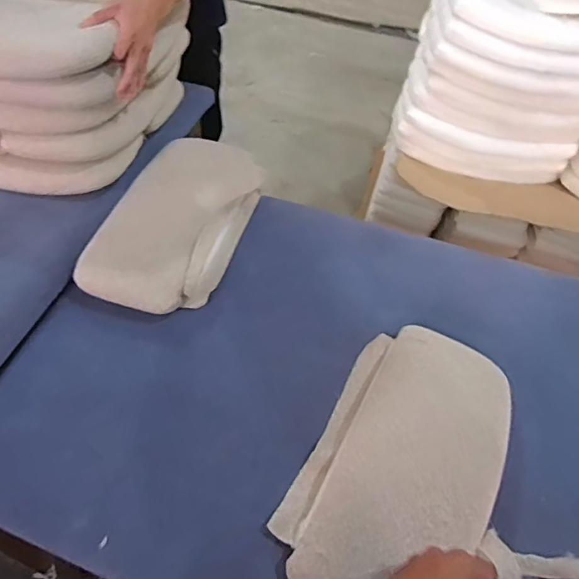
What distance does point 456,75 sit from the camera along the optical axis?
1.20 meters

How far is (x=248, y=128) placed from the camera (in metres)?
2.44

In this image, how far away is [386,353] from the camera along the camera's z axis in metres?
0.83

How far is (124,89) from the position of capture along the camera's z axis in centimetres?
87.4

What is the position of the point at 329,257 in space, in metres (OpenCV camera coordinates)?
(0.076, -0.060, 0.953)

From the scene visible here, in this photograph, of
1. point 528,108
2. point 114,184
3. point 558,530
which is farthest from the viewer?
point 528,108

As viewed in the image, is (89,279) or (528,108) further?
(528,108)

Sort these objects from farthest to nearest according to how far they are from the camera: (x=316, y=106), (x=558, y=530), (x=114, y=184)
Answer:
(x=316, y=106) > (x=114, y=184) > (x=558, y=530)

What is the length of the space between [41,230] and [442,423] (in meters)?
0.77

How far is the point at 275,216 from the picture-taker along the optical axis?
39.75 inches

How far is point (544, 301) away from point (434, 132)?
595 millimetres

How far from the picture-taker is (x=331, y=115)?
2.50 m

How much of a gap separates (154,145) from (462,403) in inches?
31.77

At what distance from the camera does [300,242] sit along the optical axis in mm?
967

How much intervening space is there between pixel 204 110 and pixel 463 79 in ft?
2.09

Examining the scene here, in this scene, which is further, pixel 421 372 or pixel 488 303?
pixel 488 303

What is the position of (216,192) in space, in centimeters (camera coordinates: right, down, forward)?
(-14.6, -19.3, 100.7)

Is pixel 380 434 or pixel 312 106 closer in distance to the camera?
pixel 380 434

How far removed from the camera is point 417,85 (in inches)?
49.66

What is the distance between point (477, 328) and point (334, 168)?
174.6 cm

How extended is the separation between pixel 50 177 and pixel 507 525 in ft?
3.21

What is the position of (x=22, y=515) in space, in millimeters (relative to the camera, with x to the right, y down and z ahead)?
(-351, 297, 662)

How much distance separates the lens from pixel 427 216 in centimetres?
151.3
